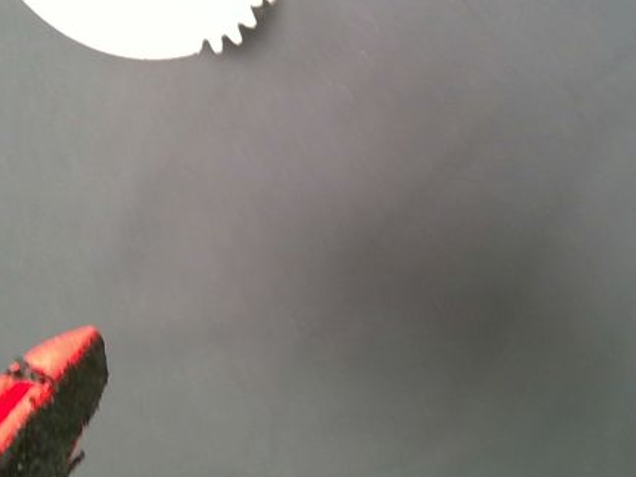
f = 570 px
Distance of point (62,378) from the lens? [millimetres] No need to be exact. Use a full sentence.
Answer: Relative to the camera, point (62,378) sits at a depth of 84 mm.
how far away is point (360,197) from the camera in this shot
[millimetres] No need to be exact. Use a full sentence.
Answer: From the viewpoint of this photo, point (360,197) is 252 mm away.
At what distance from the camera does point (500,142) appear? [millimetres] No need to be exact. Use a full sentence.
Answer: Relative to the camera, point (500,142) sits at a depth of 248 mm.
Guess how far point (378,204) is from the lens. [millimetres] No need to be exact. Tell me briefly.
Answer: In camera coordinates, point (378,204) has a depth of 253 mm.
